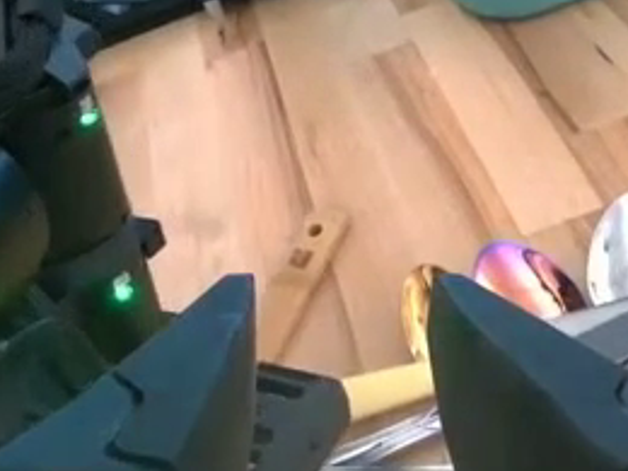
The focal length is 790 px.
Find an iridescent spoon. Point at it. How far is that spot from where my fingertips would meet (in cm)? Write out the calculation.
Where the fingertips would meet: at (352, 305), depth ≈ 10.9 cm
Iridescent spoon: at (525, 276), depth ≈ 33.9 cm
Forward = object depth - fingertip depth = 33.9 - 10.9 = 23.0 cm
Right of the fingertips ≈ 9.7 cm
Down from the fingertips ≈ 2.7 cm
Total distance = sqrt(forward^2 + right^2 + down^2) = sqrt(23.0^2 + 9.7^2 + 2.7^2) = 25.1 cm
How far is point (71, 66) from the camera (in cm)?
22.9
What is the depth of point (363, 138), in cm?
45.9
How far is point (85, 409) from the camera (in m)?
0.067
